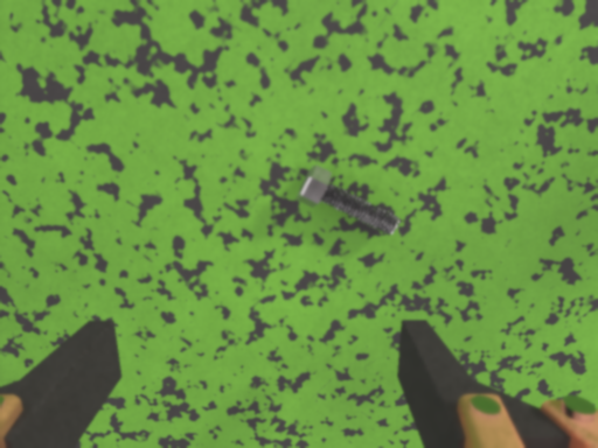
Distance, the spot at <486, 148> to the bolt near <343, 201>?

41 mm

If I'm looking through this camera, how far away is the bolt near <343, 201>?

105 mm

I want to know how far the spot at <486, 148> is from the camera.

107 mm

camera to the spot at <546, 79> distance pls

102 mm

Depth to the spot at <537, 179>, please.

110 mm

